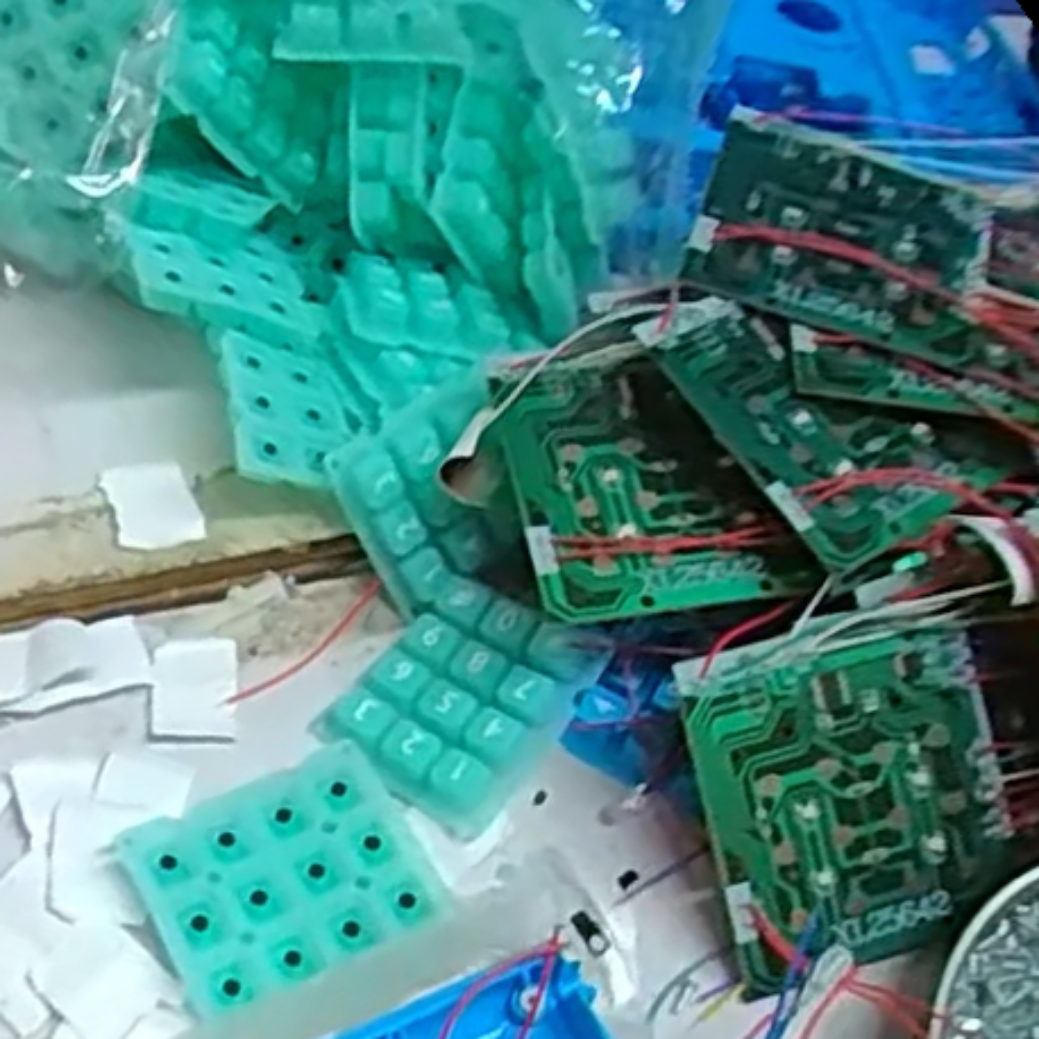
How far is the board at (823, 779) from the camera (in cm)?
31.7
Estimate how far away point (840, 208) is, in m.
0.360
